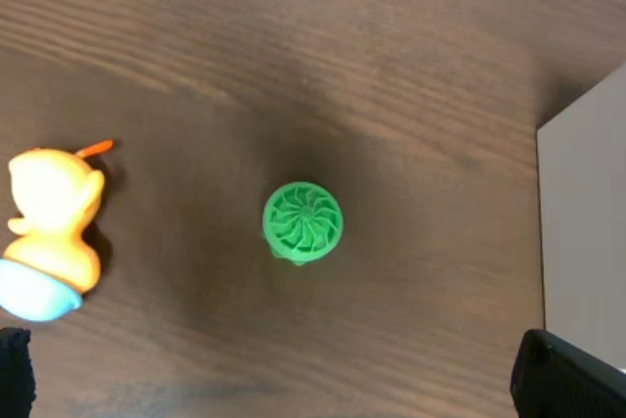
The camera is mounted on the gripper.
Sliding the yellow duck toy at (47, 271) away from the green round toy at (302, 213)? Push it left or right, as the camera sees it?
A: right
B: left
-> B
From the camera's view, to sweep the yellow duck toy at (47, 271) away from the gripper, do you sweep to the right?
A: no
B: yes
-> A
